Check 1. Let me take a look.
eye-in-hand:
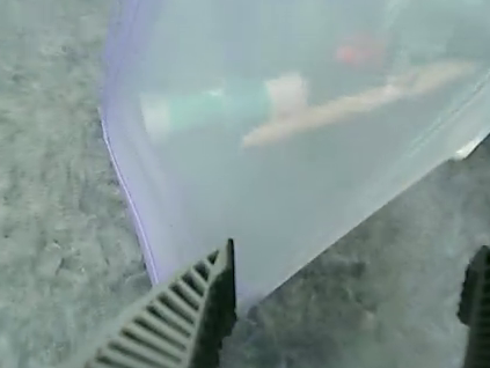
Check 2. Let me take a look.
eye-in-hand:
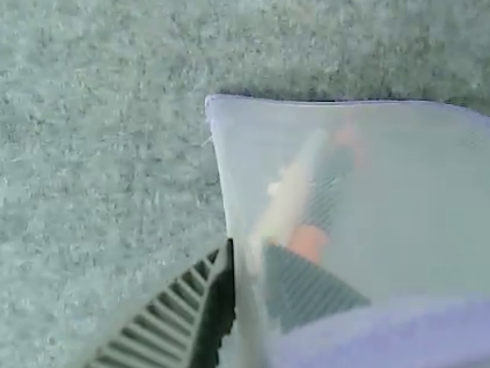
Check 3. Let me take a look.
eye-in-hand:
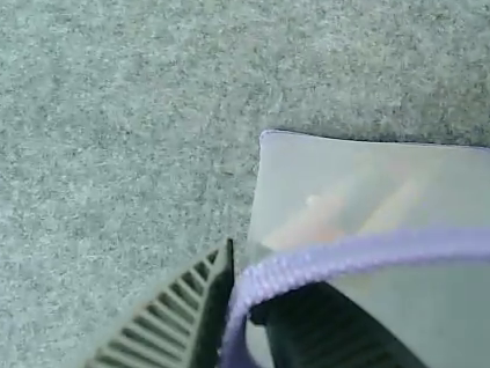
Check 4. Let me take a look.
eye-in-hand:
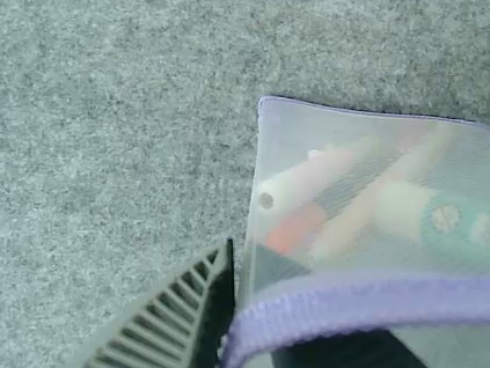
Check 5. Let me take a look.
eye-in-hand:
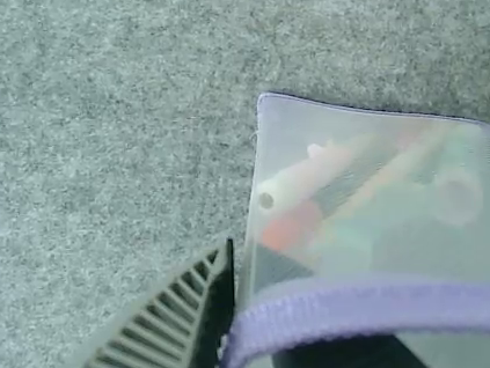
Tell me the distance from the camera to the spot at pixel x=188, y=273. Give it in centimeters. 11.8 cm.
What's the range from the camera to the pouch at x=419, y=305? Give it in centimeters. 9.0 cm.
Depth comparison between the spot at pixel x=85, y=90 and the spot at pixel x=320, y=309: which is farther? The spot at pixel x=85, y=90.
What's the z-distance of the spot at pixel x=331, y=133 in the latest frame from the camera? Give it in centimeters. 26.6 cm.
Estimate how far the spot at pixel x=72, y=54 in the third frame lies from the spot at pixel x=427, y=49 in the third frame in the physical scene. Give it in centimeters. 21.2 cm.
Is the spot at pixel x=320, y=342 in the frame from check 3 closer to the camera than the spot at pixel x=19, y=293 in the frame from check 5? Yep.
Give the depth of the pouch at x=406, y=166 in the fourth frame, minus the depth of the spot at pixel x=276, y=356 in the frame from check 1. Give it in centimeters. 4.3 cm.
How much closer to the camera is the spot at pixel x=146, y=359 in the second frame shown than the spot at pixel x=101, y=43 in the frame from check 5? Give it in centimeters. 22.4 cm.
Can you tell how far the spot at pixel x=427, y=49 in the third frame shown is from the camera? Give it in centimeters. 30.3 cm.
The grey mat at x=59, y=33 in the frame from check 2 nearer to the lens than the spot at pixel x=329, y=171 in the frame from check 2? Nope.
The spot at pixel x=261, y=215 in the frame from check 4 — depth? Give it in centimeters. 26.7 cm.
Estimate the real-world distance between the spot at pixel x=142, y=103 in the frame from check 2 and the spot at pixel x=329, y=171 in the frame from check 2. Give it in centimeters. 12.5 cm.
